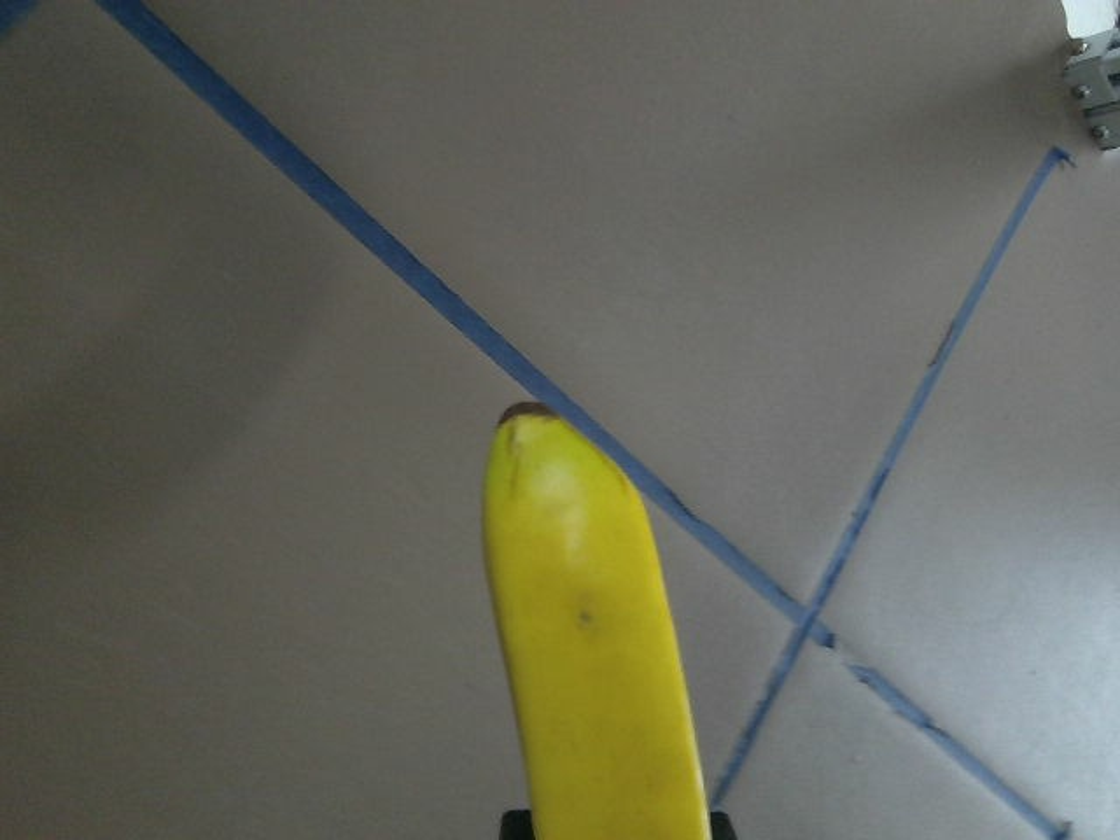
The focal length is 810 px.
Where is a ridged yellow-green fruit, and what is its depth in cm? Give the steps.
Position in the image: (581, 604)
Edges: (503, 641), (669, 611)
Size in the image = sqrt((669 - 503)^2 + (641 - 611)^2) = 169 px
True size ≈ 3.2 cm
Distance = focal length * true size / size in the image = 810 * 3.2 / 169 = 15.3 cm
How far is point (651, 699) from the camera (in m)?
0.146
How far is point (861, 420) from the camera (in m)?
0.428
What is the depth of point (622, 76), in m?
0.342
